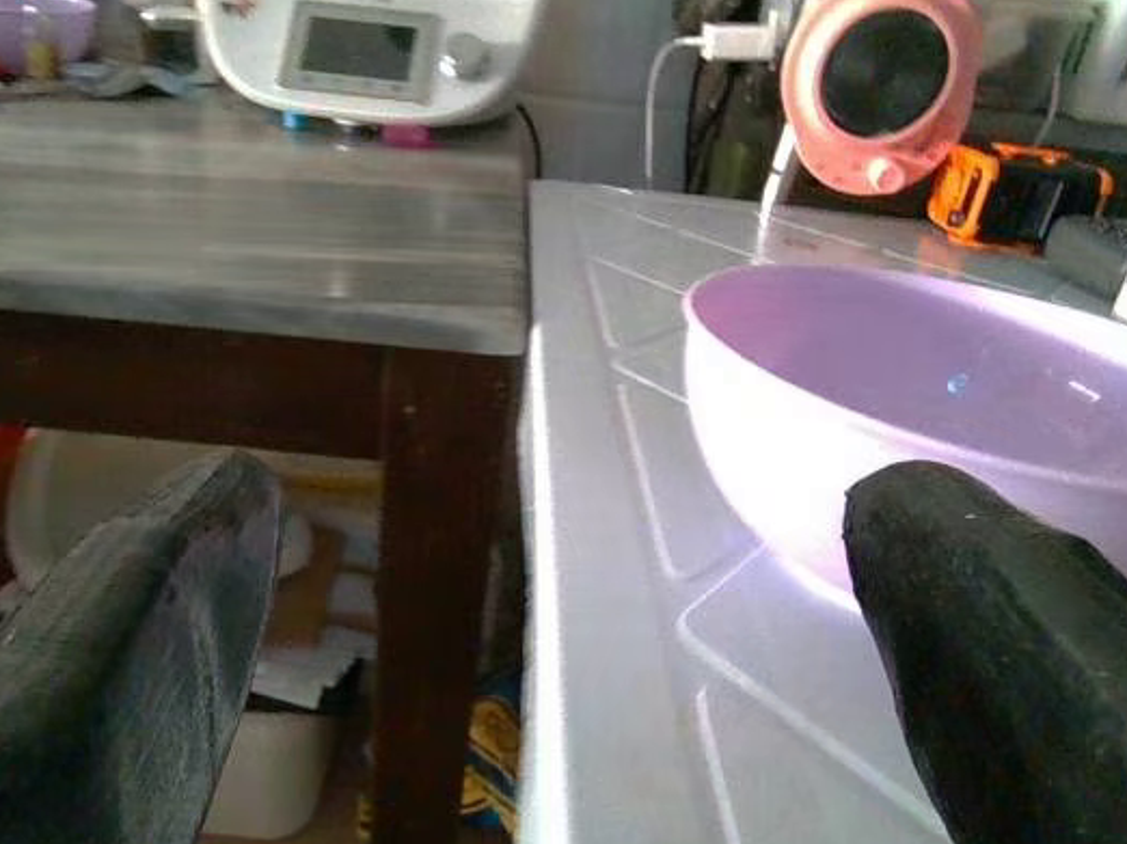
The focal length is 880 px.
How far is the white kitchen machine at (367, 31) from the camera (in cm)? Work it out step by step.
Real size ~ 26.9 cm
Endpoints: (206, 31), (534, 31)
Size in pixels = 534 - 206 = 328 px
Depth = focal length * real size / size in pixels = 880 * 26.9 / 328 = 72.2 cm
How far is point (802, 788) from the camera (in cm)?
16.3
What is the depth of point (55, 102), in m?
0.728
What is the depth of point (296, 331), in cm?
38.8
